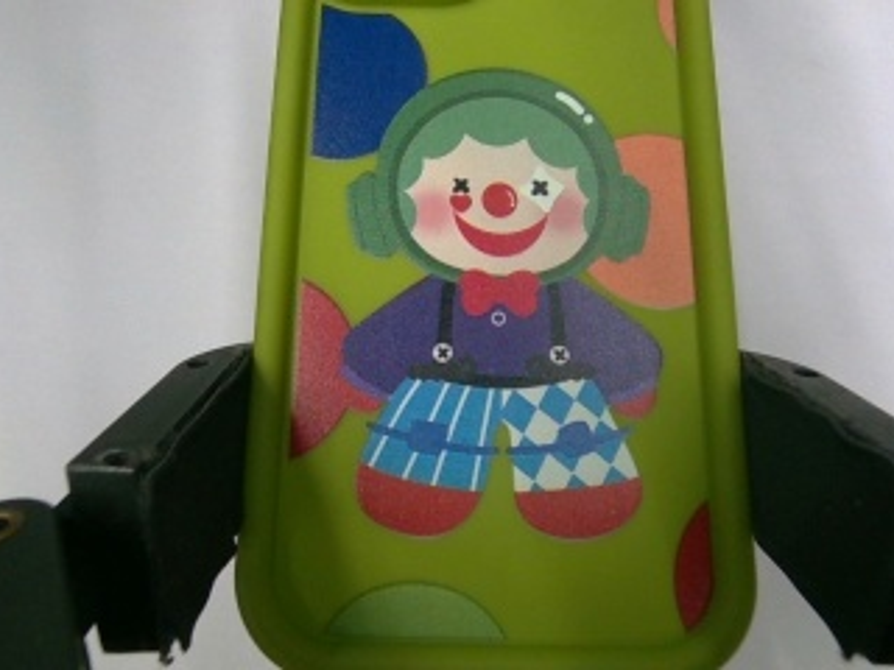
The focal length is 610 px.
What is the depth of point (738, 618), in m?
0.07
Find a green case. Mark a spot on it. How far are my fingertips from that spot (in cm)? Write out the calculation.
Where the fingertips would meet: pixel (478, 370), depth ≈ 11.2 cm
Green case: pixel (498, 473), depth ≈ 7.9 cm
Ahead = object depth - fingertip depth = 7.9 - 11.2 = -3.3 cm
Right of the fingertips ≈ 0.0 cm
Down from the fingertips ≈ 1.2 cm
Straight-line distance = √(ahead² + right² + down²) = √((-3.3)² + 0.0² + 1.2²) = 3.5 cm
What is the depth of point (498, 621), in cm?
7.6
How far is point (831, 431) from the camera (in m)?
0.07
